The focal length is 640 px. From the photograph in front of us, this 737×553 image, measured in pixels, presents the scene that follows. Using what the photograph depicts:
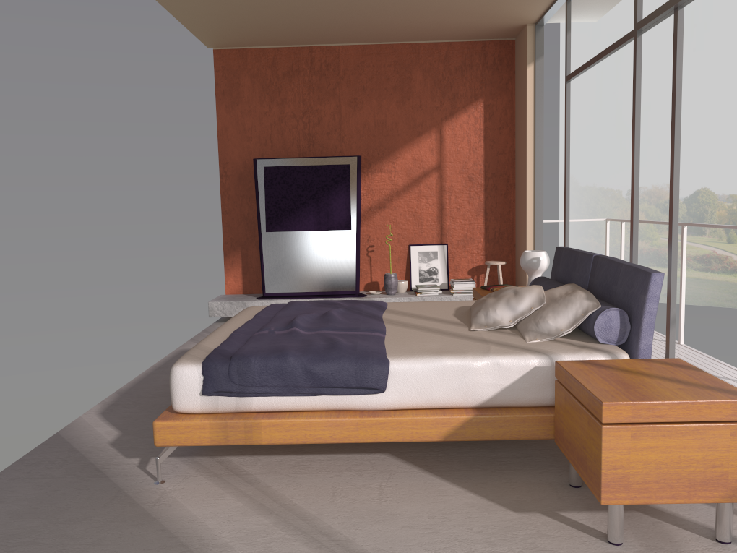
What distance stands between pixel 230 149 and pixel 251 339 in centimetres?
463

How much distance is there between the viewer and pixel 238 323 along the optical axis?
408 centimetres

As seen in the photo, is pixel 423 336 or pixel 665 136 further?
pixel 665 136

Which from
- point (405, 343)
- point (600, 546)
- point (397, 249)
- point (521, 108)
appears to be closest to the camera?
point (600, 546)

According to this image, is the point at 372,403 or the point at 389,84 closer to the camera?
the point at 372,403

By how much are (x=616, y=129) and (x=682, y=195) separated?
10.8 ft

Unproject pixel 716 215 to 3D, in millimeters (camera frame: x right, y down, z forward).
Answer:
(11387, -2010, 20977)

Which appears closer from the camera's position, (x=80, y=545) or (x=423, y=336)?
(x=80, y=545)

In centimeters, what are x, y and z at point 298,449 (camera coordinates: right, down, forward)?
(-37, 93, 344)

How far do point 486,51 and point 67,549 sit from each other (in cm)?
661

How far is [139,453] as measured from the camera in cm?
344

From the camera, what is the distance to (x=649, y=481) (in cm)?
233

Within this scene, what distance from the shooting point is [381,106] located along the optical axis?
7.47 metres

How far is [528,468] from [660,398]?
0.97 meters

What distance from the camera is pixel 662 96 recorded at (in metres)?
21.7

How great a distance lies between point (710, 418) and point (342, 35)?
5903 millimetres

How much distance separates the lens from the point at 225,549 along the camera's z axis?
8.01 ft

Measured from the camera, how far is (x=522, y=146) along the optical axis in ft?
23.3

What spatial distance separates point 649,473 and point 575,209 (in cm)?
2296

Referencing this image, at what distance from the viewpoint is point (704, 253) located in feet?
69.9

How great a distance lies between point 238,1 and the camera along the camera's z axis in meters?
5.81

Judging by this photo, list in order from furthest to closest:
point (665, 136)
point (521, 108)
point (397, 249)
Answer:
1. point (665, 136)
2. point (397, 249)
3. point (521, 108)

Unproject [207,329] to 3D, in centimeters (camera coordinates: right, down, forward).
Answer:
(-175, 58, 695)
